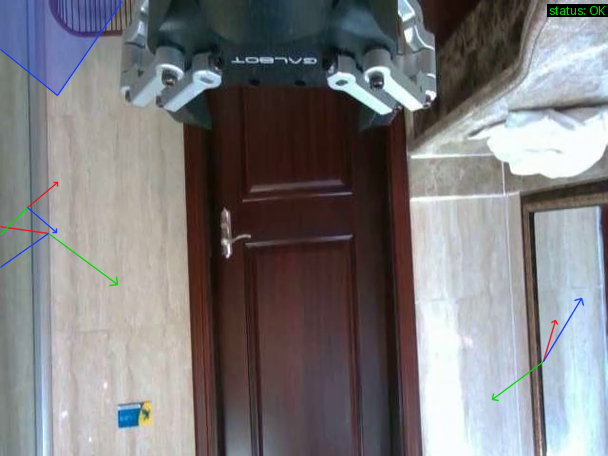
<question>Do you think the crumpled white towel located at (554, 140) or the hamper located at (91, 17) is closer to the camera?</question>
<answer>the crumpled white towel</answer>
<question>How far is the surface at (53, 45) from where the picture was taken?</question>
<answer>108.7 centimetres</answer>
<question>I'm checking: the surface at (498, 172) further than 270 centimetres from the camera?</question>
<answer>no</answer>
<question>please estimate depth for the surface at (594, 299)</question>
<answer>110.5 centimetres</answer>
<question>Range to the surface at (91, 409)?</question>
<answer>110.5 centimetres</answer>
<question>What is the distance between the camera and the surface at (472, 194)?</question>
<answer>111.5 centimetres</answer>
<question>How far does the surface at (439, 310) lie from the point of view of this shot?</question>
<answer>113.6 centimetres</answer>
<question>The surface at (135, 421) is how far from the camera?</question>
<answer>111.0 centimetres</answer>
